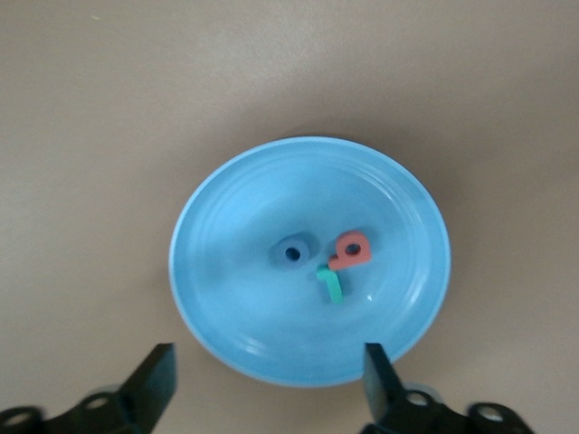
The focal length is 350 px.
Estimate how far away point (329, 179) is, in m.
0.24
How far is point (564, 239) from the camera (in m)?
0.26
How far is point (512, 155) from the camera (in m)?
0.24
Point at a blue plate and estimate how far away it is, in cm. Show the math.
Pixel: (251, 300)
Edge pixels: (186, 322), (432, 199)
Apparent span = sqrt((432 - 186)**2 + (322 - 199)**2) = 275 px
Real span ~ 19.5 cm
Distance = focal length * real span / apparent span = 350 * 19.5 / 275 = 24.8 cm
